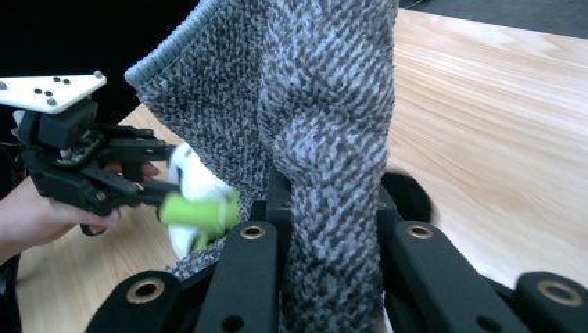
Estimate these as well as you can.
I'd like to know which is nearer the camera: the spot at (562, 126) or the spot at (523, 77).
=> The spot at (562, 126)
